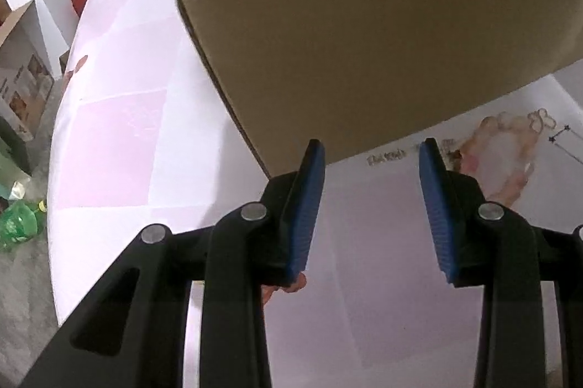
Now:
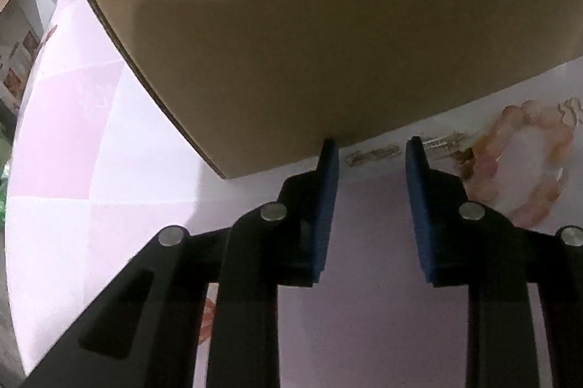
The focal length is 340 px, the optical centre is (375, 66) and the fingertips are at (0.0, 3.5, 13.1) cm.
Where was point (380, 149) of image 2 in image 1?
[391, 153]
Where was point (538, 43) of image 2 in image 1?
[512, 70]
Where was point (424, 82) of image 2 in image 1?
[420, 102]
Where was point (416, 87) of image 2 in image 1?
[415, 106]
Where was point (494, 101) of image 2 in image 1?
[476, 114]
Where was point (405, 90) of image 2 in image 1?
[407, 108]
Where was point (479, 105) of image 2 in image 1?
[465, 117]
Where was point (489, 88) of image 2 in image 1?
[473, 104]
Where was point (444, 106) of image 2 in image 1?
[439, 119]
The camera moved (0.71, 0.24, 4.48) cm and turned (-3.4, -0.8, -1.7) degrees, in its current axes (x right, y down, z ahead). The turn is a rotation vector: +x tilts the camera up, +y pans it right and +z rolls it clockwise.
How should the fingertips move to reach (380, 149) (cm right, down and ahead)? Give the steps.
In image 1: (391, 153)
Lens distortion: too large to triangulate
Depth by eye ≈ 12.9 cm
Right of the camera = (x − centre x) × depth ÷ focal length = (380 − 375) × 12.9 ÷ 340 = 0.2 cm
Down from the camera = (y − centre y) × depth ÷ focal length = (149 − 66) × 12.9 ÷ 340 = 3.1 cm
From the fingertips = (right, down, depth) − fingertips = (0.2, 3.1, 12.9) − (0.0, 3.5, 13.1) = (0.2, -0.4, -0.2) cm
Would closing now pinch that exact spot? yes
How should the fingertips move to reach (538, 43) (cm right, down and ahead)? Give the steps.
In image 1: (512, 70)
Lens distortion: too large to triangulate
Depth by eye ≈ 12.8 cm
Right of the camera ≈ 6.7 cm
Down from the camera ≈ -1.0 cm
From the fingertips = (right, down, depth) − fingertips = (6.7, -1.0, 12.8) − (0.0, 3.5, 13.1) = (6.7, -4.5, -0.3) cm
Would closing now pinch that exact spot? no
